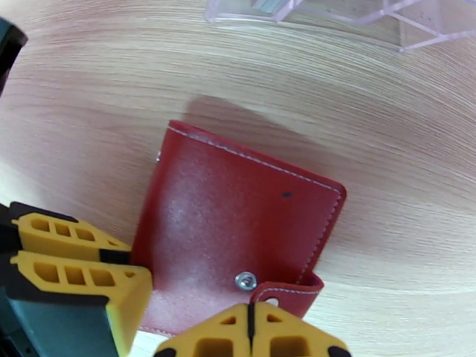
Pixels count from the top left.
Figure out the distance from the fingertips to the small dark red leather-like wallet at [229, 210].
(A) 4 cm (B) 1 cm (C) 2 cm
(A)
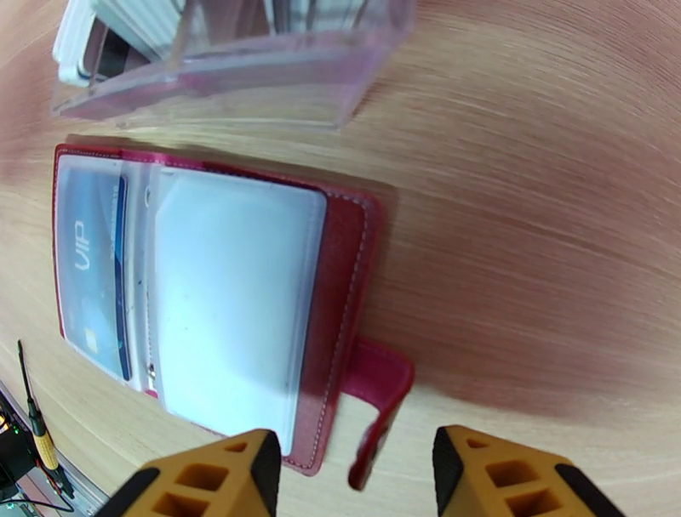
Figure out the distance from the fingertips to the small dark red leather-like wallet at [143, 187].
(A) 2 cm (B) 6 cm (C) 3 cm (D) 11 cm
(D)
